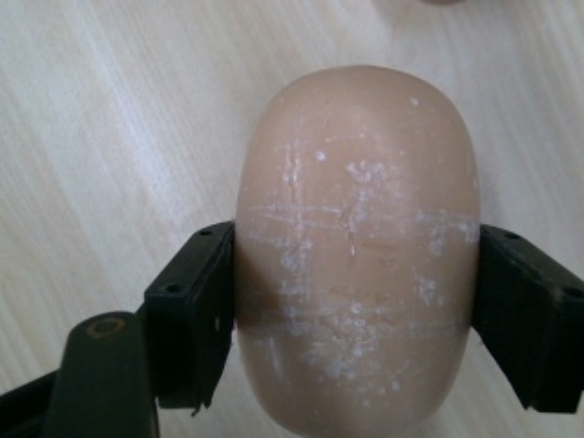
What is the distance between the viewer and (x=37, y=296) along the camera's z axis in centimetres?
15.8

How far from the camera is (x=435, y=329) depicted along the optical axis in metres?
0.077

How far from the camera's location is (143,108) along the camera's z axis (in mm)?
150

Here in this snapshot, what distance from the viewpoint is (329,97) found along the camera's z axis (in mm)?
77

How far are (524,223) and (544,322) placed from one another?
90 mm

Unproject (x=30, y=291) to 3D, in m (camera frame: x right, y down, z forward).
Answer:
(-0.101, 0.028, 0.158)

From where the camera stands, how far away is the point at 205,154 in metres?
0.149

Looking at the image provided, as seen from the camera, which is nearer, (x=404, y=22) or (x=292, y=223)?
(x=292, y=223)

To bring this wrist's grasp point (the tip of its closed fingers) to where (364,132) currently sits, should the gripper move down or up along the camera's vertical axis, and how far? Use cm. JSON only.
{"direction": "up", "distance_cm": 2.3}

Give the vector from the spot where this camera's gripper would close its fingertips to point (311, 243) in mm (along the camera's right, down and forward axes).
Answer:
(-11, -2, -37)

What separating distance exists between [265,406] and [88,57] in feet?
0.451

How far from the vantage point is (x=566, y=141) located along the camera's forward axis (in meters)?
0.140

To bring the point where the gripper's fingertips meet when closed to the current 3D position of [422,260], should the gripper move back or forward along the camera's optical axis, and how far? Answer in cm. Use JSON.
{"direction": "back", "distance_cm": 3.8}

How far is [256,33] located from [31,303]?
0.440ft

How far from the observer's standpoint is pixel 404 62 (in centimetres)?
14.2

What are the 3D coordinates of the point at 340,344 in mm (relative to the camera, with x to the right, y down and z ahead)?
(9, 24, 75)

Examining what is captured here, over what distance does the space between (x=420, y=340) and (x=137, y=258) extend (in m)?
0.115

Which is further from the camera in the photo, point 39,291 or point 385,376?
point 39,291

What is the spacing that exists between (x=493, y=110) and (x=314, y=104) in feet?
0.313

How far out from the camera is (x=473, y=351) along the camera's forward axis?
0.150 metres

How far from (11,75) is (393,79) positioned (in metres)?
0.146

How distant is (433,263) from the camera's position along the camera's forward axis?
0.244ft

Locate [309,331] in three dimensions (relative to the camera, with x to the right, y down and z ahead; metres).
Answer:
(0.003, 0.022, 0.076)

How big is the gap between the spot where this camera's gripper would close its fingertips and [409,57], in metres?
0.077

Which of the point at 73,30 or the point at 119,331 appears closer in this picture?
the point at 119,331
